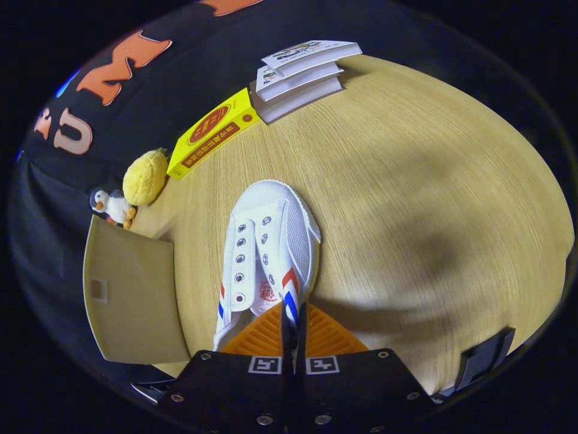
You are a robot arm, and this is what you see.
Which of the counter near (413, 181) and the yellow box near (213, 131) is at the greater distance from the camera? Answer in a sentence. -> Between the counter near (413, 181) and the yellow box near (213, 131), the greater distance from the camera belongs to the yellow box.
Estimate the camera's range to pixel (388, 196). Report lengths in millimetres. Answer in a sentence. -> Pixel (388, 196) appears at a camera distance of 164 mm.
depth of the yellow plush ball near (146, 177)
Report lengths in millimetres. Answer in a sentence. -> In this image, the depth of the yellow plush ball near (146, 177) is roughly 407 mm.
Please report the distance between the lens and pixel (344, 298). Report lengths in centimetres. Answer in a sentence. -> Pixel (344, 298) has a depth from the camera of 14.7 cm.
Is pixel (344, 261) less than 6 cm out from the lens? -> no
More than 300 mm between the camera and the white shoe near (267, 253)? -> no
